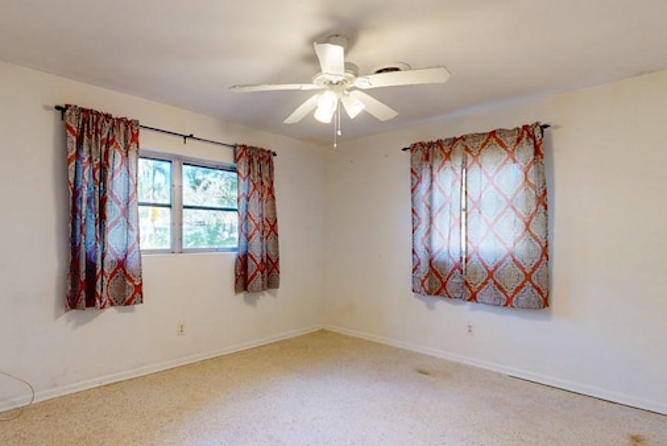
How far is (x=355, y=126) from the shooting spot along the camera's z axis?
4.00 metres

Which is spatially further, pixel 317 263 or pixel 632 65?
pixel 317 263

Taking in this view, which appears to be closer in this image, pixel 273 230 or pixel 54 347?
pixel 54 347

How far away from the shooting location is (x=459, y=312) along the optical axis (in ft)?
12.1

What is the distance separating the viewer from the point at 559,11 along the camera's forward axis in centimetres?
205

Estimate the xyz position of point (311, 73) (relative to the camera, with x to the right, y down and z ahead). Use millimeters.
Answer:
(-159, -1032, 2650)

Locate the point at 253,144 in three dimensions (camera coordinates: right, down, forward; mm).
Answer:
(-855, -829, 4001)

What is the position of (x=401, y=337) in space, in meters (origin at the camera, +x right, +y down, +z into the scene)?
(0.70, 1.20, 4.08)

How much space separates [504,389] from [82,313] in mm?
3269

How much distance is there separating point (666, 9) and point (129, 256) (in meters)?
3.63

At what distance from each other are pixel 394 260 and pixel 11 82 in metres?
3.58

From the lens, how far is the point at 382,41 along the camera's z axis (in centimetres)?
226

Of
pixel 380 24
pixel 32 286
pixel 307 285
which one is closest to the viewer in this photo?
pixel 380 24

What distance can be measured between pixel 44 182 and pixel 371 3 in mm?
2458

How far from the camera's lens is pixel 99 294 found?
269 centimetres

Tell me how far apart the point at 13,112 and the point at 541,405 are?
414 cm

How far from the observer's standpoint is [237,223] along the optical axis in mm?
3804

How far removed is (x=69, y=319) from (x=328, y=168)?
10.4 ft

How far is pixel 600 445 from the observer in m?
2.27

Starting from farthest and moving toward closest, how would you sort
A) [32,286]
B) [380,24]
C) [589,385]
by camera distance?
[589,385] → [32,286] → [380,24]

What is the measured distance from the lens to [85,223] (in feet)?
8.67

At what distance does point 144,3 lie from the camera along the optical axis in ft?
5.97

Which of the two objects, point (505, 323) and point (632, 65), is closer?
point (632, 65)
